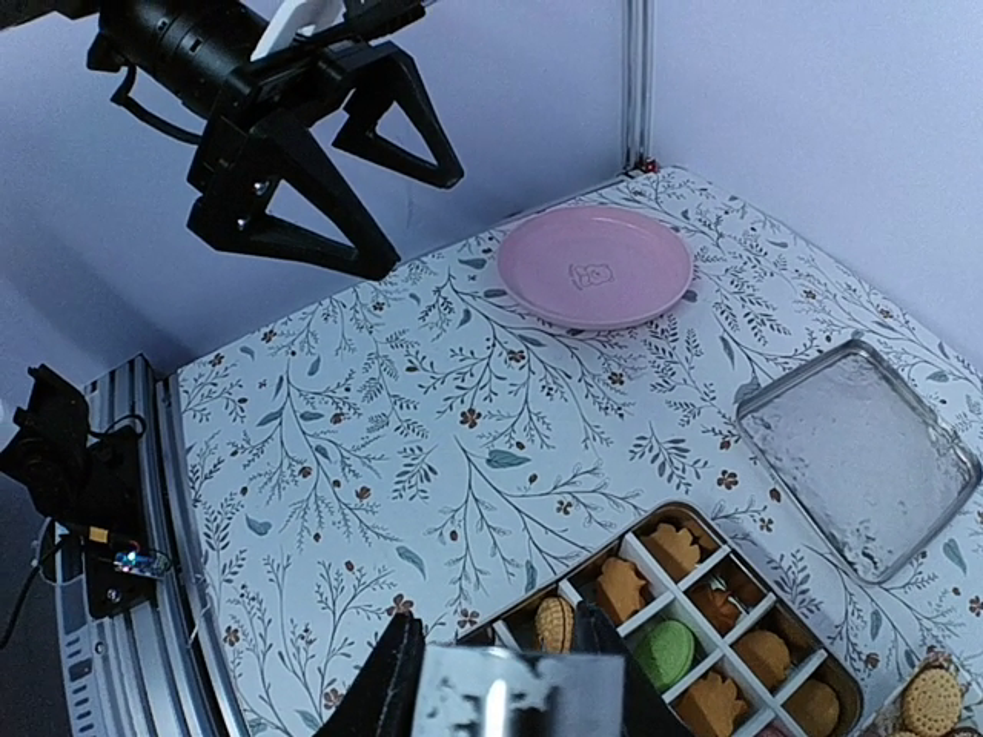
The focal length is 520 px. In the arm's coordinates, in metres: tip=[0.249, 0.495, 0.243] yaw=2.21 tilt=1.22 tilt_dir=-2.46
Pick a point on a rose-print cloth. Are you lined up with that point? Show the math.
Rose-print cloth: pixel (410, 446)
Where the gripper would land if lowered vertically: (542, 726)
Gap right in the image ≈ -0.091 m
Gap up in the image ≈ 0.212 m
Image right, in the arm's axes = (cos(yaw), sin(yaw)) = (cos(2.21), sin(2.21)) = (-0.597, 0.803)
Image up, in the arm's axes = (-sin(yaw), cos(yaw)) = (-0.803, -0.597)
Move = gap right * image right + gap up * image up = -0.091 * (-0.597, 0.803) + 0.212 * (-0.803, -0.597) = (-0.116, -0.200) m
Target = tip + move = (0.249, 0.495) + (-0.116, -0.200) = (0.133, 0.295) m
Distance to move = sqrt((-0.116)^2 + (-0.200)^2) = 0.231 m
Lined up (within 0.02 m)? 0.231 >= 0.02, so no
